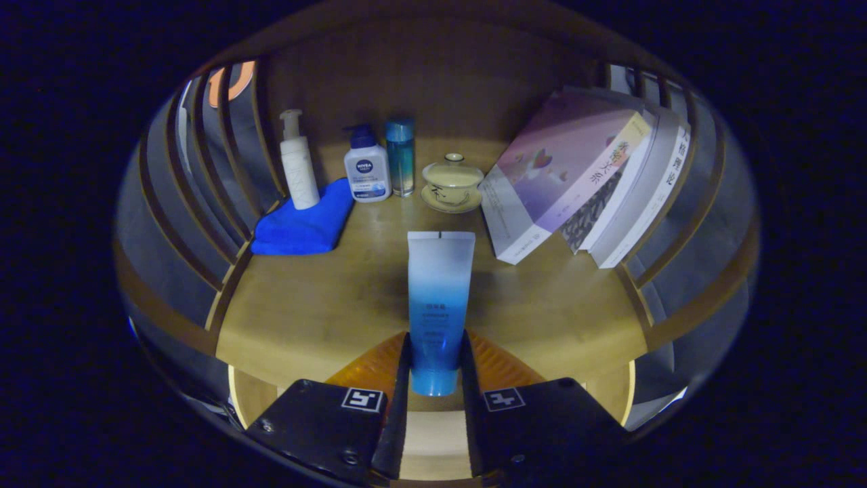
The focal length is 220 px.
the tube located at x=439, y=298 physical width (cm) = 3.2
